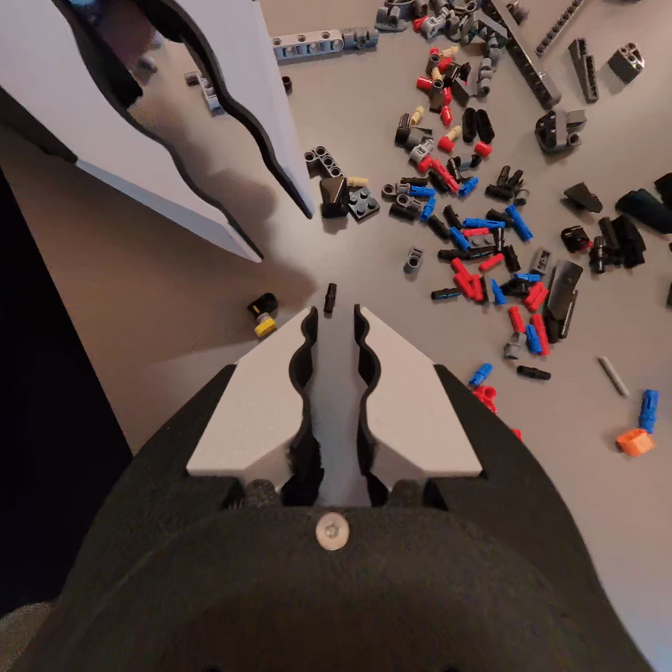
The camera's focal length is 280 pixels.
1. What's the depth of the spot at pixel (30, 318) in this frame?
21.1 centimeters from the camera.
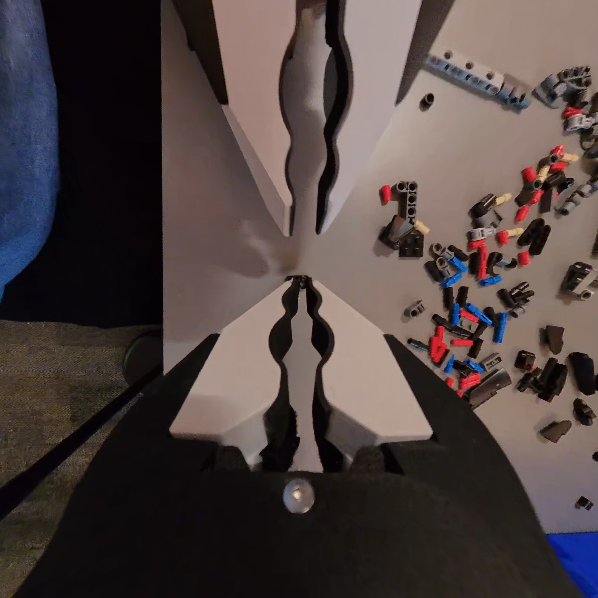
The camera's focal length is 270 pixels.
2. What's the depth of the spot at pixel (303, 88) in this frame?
17.8 centimeters from the camera.
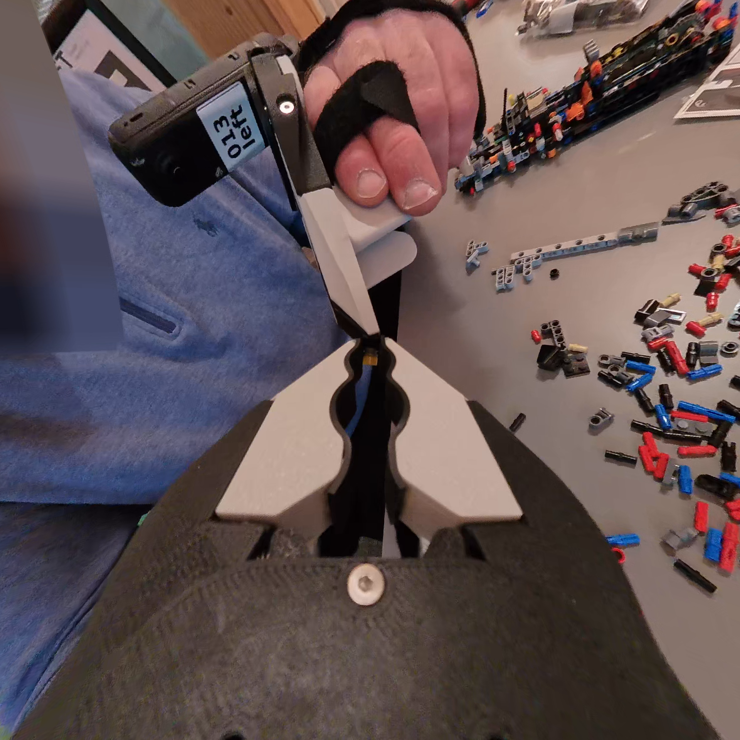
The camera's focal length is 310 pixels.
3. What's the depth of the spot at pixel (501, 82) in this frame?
47.7 centimeters from the camera.
